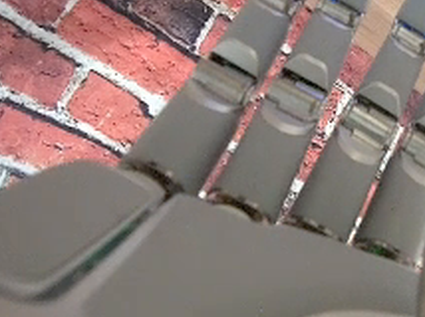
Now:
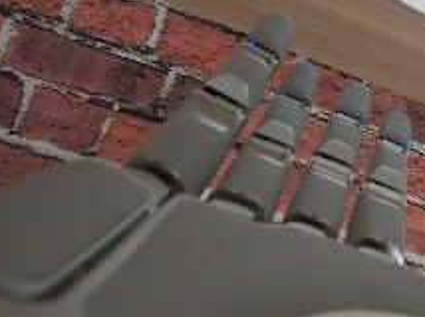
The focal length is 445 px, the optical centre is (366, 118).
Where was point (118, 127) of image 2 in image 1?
[82, 10]
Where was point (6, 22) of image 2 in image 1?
out of view
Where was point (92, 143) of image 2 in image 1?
[53, 18]
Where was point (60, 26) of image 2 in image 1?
out of view
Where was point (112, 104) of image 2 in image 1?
out of view
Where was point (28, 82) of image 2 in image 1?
out of view
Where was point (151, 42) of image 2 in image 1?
out of view
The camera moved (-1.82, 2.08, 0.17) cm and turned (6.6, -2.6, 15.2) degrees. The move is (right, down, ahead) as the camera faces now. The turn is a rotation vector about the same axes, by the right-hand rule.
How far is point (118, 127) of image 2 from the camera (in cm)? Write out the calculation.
Match in image 1: (82, 10)
Lens distortion: small, but non-square pixels can throw off triangulation
Depth ≈ 53.9 cm
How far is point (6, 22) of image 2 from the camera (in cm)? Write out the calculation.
Match in image 1: out of view, so can't triangulate
Depth ≈ 53.2 cm
